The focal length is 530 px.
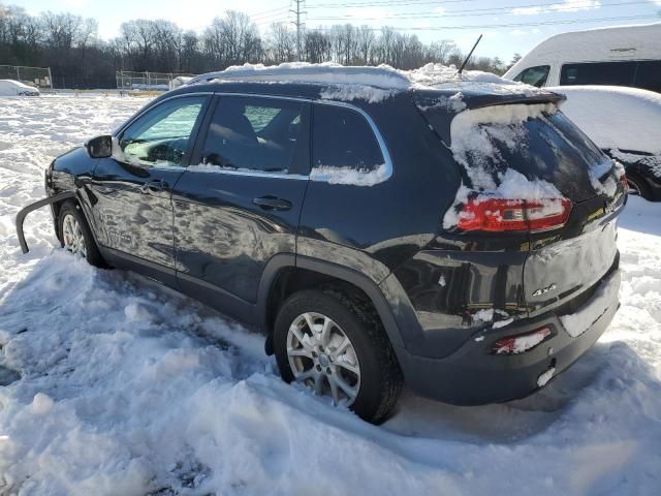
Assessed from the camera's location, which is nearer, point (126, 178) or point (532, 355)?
point (532, 355)

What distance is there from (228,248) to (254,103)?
932 millimetres

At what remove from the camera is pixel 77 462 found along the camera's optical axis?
256cm

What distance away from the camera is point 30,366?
11.4 feet

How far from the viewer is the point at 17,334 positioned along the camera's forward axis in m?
3.91

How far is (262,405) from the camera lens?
2.73 metres

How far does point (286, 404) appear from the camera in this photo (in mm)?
2766

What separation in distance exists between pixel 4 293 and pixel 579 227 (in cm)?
450

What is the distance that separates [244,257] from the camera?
325 cm

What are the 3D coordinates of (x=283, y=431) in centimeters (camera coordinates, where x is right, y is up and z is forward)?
(-23, -91, 266)

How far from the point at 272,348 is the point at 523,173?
1817 mm

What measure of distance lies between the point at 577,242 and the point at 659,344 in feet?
5.13

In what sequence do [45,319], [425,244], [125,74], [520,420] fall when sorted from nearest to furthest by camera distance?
[425,244], [520,420], [45,319], [125,74]

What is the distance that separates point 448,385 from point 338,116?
59.0 inches

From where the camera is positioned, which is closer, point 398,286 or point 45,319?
point 398,286

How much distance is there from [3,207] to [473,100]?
6713 mm

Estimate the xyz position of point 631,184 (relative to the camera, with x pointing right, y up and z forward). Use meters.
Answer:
(3.90, 0.82, 6.90)

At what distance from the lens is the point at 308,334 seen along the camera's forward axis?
3.02 metres

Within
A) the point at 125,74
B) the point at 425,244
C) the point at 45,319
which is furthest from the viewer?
the point at 125,74

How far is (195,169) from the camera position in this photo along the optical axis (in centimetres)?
359

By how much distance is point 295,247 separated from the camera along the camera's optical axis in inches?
114

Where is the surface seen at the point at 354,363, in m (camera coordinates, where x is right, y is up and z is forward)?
(0.13, -0.60, 2.79)
